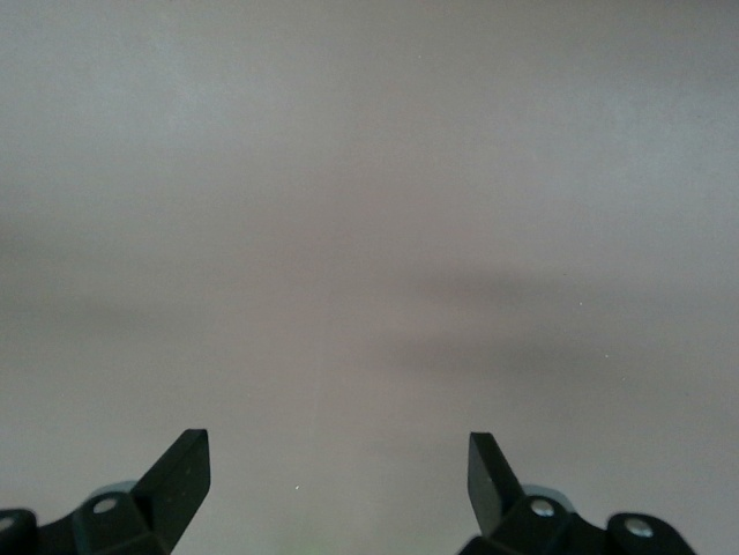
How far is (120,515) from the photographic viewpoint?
105mm

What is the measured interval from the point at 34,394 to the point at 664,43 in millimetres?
810

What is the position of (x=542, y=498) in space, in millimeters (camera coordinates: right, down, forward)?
(42, 54, 109)

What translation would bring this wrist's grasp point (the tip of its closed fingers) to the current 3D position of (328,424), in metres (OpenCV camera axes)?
(-0.044, 0.121, 0.390)

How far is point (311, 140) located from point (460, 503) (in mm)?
492

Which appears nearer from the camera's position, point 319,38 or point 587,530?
point 587,530

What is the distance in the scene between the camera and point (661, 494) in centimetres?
58.9

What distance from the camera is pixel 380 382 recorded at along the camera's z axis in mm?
541

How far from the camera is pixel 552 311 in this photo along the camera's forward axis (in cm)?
52.7

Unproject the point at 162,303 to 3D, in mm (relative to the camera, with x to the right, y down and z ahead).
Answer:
(-241, 28, 510)

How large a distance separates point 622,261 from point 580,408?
0.623 ft

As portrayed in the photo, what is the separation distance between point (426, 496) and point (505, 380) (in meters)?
0.188

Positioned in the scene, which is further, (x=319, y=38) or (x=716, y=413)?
(x=716, y=413)

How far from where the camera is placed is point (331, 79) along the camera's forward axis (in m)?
0.458

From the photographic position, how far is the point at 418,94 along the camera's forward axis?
46.4 centimetres

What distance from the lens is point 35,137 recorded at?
462 millimetres

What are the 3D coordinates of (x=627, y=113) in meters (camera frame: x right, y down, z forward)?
(0.274, -0.178, 0.476)

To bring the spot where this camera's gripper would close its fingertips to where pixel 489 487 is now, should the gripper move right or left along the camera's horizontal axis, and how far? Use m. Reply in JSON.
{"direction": "right", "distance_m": 0.043}

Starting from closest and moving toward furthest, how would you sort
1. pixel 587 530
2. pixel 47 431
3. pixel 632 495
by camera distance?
pixel 587 530, pixel 47 431, pixel 632 495

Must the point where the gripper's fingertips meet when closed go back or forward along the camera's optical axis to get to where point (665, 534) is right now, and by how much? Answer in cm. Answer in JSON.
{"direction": "back", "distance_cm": 7.1}

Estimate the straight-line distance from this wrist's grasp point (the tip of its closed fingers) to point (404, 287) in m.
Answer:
0.357

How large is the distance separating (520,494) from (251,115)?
0.448 meters

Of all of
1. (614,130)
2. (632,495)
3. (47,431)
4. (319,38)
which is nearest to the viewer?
(319,38)

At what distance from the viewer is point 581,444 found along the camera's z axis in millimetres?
570

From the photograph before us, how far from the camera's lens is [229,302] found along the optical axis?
1.679ft

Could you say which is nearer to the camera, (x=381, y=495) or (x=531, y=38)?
(x=531, y=38)

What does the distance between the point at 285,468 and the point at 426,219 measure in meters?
0.359
